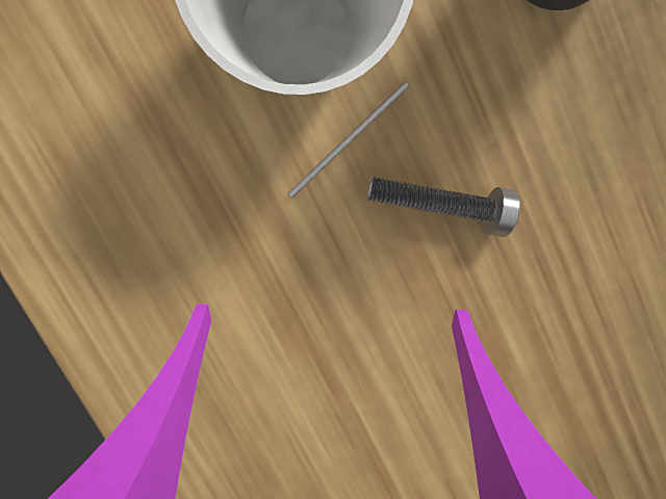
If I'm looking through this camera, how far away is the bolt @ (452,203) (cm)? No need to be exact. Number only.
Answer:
23
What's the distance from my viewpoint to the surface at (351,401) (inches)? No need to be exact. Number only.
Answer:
10
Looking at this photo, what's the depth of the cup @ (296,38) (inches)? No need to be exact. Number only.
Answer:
9
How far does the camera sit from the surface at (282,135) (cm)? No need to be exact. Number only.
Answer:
24
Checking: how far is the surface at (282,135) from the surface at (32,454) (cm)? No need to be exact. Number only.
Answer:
92
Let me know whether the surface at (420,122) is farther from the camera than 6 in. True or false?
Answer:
True.
